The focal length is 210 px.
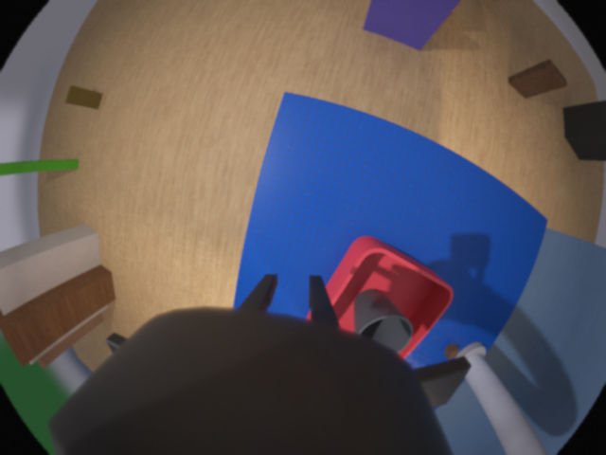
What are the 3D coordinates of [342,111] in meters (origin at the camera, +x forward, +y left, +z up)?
(0.235, -0.049, 0.146)

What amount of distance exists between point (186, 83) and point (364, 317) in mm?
1599

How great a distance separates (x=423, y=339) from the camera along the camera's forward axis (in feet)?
0.972

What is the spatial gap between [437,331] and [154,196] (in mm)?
1627

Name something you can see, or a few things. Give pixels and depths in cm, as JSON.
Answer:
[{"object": "cup", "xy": [383, 329], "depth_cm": 25.0}, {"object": "cube", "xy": [452, 351], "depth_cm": 28.0}, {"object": "bin", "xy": [393, 282], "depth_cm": 27.4}]

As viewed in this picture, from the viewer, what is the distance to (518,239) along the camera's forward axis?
0.246m

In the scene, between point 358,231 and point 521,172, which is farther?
point 521,172

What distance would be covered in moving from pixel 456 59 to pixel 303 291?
177.3 centimetres

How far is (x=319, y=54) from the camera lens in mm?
966

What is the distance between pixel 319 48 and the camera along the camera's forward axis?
37.65 inches

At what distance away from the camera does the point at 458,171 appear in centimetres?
23.7

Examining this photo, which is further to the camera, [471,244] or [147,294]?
[147,294]

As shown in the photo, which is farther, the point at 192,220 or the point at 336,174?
the point at 192,220

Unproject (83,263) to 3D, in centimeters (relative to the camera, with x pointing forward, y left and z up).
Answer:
(117.0, 201.6, -33.5)

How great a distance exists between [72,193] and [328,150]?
2.766 m

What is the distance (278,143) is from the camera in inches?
9.81

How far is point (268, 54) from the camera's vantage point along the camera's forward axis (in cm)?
98.2

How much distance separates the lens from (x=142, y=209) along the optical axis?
4.081 ft
